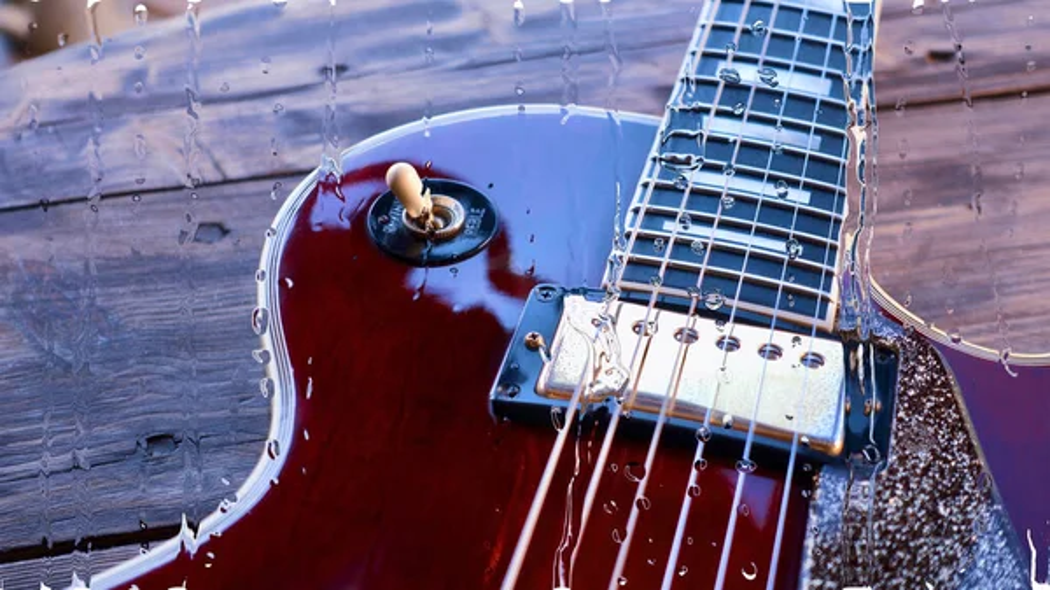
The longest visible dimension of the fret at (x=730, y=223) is 5 centimeters.
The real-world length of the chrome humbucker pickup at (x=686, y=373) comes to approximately 9 centimeters.
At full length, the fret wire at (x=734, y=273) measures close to 5 centimeters.
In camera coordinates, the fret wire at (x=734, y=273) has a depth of 41 centimeters.
